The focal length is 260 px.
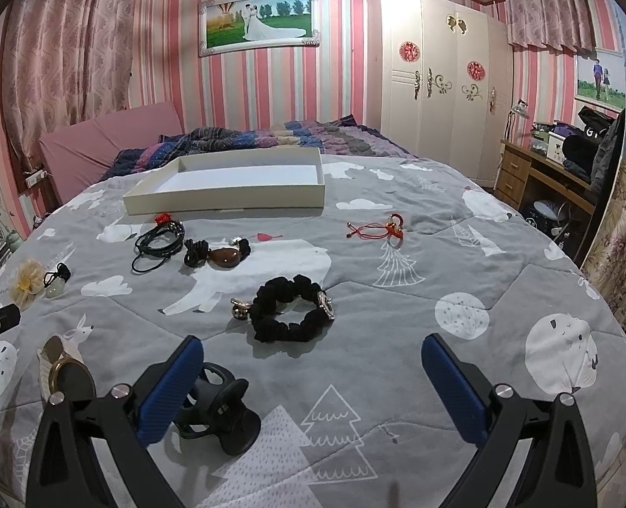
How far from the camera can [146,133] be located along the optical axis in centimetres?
196.3

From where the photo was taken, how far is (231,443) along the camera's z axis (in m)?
0.107

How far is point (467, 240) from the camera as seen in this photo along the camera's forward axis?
30.2cm

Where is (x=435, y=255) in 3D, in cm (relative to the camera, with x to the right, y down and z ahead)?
(13.8, 0.1, 27.5)

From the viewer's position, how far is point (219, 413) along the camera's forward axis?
0.361 feet

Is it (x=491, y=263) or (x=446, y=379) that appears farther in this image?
(x=491, y=263)

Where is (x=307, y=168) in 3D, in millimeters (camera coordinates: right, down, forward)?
(-11, -175, 523)

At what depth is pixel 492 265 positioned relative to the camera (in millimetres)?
258

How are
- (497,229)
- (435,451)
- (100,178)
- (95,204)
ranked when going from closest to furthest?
(435,451), (497,229), (95,204), (100,178)

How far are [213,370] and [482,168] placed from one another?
321.1cm

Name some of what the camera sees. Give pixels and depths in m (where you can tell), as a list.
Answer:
- desk (542, 170)
- red cord bracelet (379, 228)
- folded quilt (267, 140): 1.711 m
- tray (229, 185)
- watch (64, 369)
- wardrobe (439, 76): 1.913 m

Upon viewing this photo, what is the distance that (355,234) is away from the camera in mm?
309

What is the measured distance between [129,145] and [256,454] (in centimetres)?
242.7

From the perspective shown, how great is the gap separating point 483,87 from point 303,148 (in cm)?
272.9

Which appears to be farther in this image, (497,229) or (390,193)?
(390,193)

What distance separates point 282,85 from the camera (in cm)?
249.1

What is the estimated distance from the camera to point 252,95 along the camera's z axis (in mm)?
2532

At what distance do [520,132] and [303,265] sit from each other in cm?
317.7
